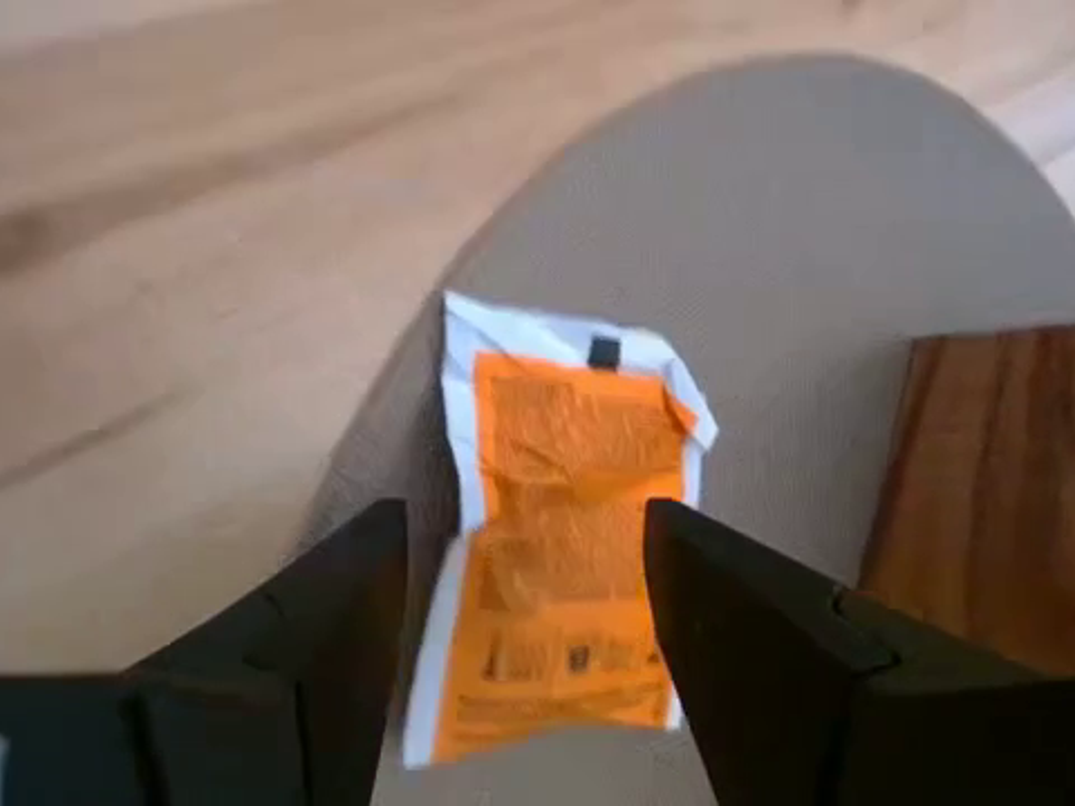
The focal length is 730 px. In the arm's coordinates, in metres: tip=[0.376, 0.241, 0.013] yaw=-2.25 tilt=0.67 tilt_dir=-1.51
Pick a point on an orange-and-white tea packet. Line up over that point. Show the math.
Orange-and-white tea packet: at (567, 520)
Where the gripper would land: (488, 530)
Error right in the image ≈ 0.016 m
Error up in the image ≈ 0.001 m
Image right, in the arm's axes = (cos(yaw), sin(yaw)) = (cos(-2.25), sin(-2.25)) = (-0.628, -0.778)
Image up, in the arm's axes = (-sin(yaw), cos(yaw)) = (0.778, -0.628)
Move = error right × image right + error up × image up = 0.016 × (-0.628, -0.778) + 0.001 × (0.778, -0.628) = (-0.009, -0.013) m
Goal = tip + move = (0.376, 0.241) + (-0.009, -0.013) = (0.367, 0.228) m
Distance to move = √((-0.009)² + (-0.013)²) = 0.016 m
Lined up already (within 0.02 m)? 0.016 < 0.02, so yes
